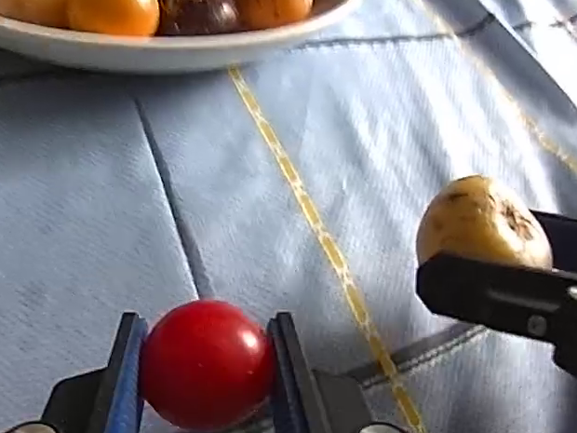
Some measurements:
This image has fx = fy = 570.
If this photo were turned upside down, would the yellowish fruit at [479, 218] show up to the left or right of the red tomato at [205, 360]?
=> left
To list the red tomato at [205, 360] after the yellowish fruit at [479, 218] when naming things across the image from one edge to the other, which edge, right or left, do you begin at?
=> right
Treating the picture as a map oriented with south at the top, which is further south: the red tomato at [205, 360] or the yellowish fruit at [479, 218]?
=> the yellowish fruit
